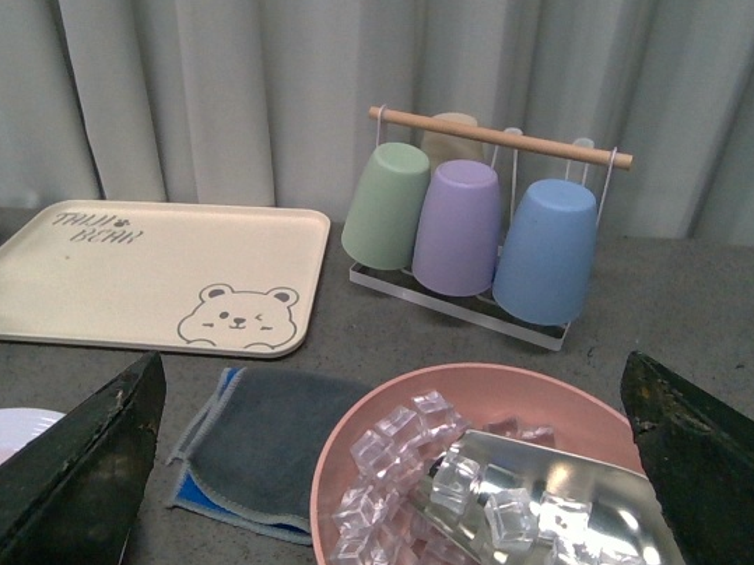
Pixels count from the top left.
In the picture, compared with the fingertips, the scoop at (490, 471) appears lower.
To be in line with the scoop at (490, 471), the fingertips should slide 7.8 cm to the right.
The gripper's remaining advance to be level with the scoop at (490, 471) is 13.0 cm.
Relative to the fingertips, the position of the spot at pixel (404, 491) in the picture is lower.
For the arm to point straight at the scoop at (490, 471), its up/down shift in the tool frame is 20.0 cm down.
